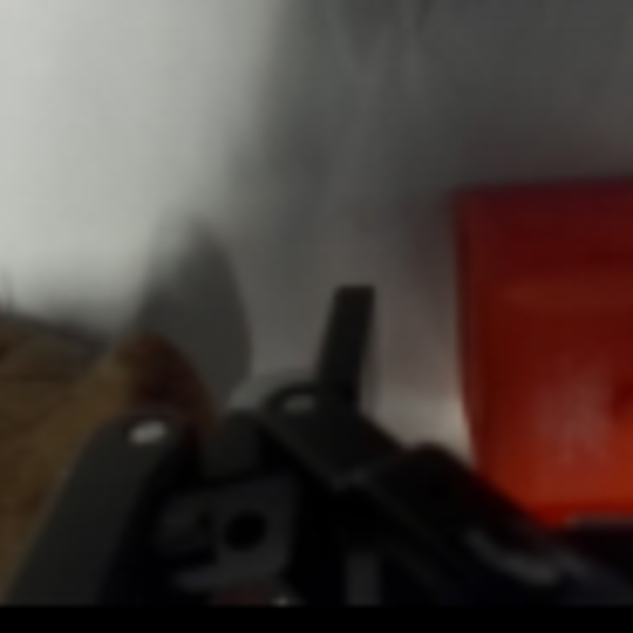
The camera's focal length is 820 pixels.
range offset the point at (x=384, y=364) behind the red cube near (x=629, y=343) ... 6.3 cm.
shallower of the point at (x=234, y=112) and the point at (x=507, y=568) ... The point at (x=507, y=568).
depth of the point at (x=98, y=500) ... 9.8 cm.
d(the red cube near (x=629, y=343), the point at (x=98, y=500)) ... 8.7 cm.
the point at (x=323, y=37) distance to camera ... 17.1 cm.
depth at the point at (x=479, y=228) ... 16.2 cm.
estimated depth of the point at (x=132, y=30) ... 17.5 cm.
